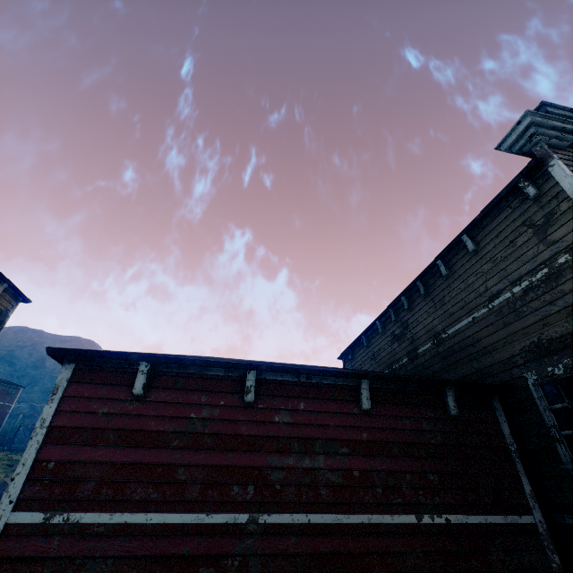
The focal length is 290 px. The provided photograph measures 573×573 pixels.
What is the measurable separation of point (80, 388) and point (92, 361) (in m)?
0.43

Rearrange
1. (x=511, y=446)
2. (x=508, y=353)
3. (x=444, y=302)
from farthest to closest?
(x=444, y=302)
(x=508, y=353)
(x=511, y=446)

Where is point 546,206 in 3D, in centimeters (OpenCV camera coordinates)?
(531, -164, 585)

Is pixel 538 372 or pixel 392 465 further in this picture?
pixel 538 372

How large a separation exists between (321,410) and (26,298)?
12.3m

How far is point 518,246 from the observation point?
249 inches

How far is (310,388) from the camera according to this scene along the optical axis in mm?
5250

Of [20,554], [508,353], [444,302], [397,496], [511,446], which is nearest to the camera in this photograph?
[20,554]

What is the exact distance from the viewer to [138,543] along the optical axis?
12.2ft

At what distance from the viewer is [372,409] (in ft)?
17.2

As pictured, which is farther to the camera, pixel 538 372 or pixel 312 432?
pixel 538 372

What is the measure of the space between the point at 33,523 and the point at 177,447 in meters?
1.80

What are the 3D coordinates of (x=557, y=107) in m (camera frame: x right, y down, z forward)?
(6.37, -4.20, 6.74)

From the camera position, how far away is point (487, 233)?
284 inches

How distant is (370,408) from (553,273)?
14.5 ft

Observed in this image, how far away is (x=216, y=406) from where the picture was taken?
188 inches

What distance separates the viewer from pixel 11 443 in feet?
108

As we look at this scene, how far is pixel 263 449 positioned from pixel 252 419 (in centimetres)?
48

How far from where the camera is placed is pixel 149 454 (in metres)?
4.24

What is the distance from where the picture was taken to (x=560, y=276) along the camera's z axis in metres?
5.42

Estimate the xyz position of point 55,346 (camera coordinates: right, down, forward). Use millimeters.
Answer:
(-58162, 14962, 72000)

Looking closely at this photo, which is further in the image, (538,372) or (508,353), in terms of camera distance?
(508,353)

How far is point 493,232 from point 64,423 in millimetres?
9439
